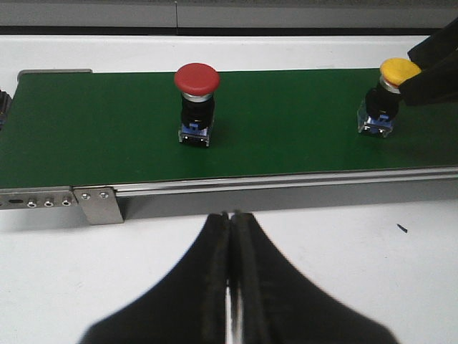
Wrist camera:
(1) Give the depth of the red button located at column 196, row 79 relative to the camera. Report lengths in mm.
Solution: Maybe 290 millimetres.
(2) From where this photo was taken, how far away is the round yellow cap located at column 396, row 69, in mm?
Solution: 317 millimetres from the camera.
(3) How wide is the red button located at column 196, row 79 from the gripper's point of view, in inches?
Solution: It's about 1.4 inches across.
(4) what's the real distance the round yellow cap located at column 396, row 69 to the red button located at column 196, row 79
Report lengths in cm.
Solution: Roughly 18.0 centimetres in a straight line.
